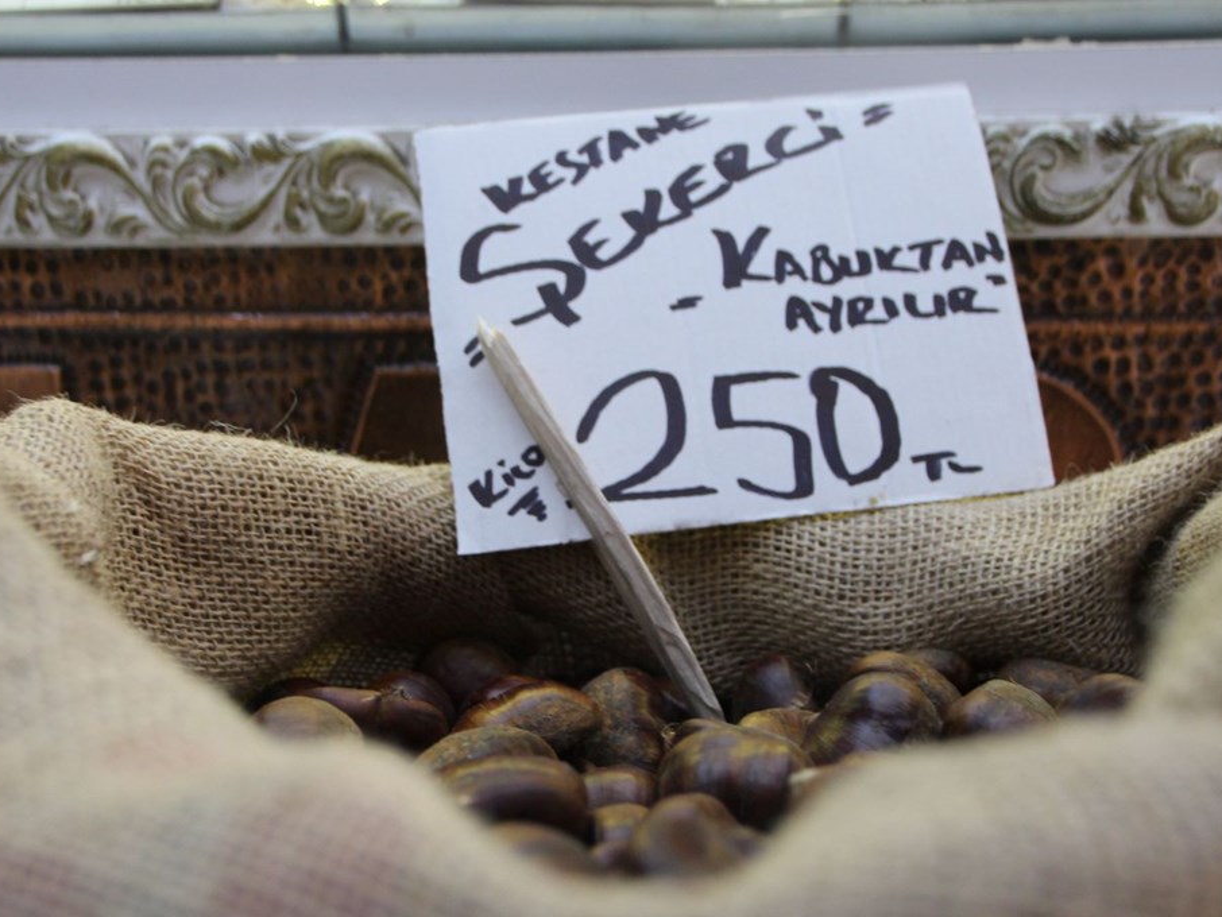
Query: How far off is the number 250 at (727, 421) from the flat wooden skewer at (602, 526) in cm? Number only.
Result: 4.5
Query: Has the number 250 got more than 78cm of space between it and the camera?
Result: no
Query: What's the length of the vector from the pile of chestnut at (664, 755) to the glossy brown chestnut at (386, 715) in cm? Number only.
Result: 6.6
